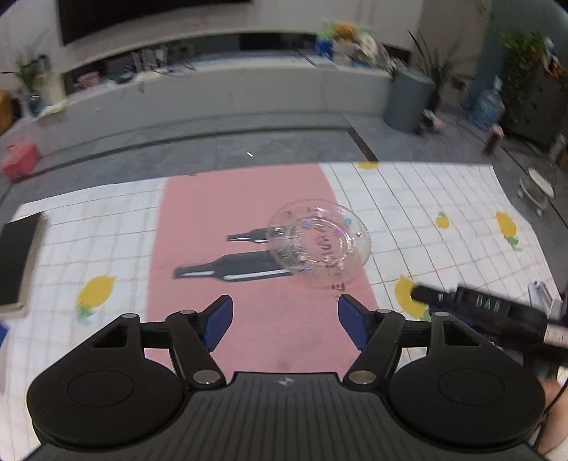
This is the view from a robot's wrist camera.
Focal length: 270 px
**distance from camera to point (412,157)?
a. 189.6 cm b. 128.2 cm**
b

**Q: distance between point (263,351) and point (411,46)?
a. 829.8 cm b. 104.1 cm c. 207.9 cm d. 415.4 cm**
c

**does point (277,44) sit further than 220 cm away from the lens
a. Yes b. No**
b

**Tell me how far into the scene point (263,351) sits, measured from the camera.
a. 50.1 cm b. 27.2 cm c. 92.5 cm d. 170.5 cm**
b

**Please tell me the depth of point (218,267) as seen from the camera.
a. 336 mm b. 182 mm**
a

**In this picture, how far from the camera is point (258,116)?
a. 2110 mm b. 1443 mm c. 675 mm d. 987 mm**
b

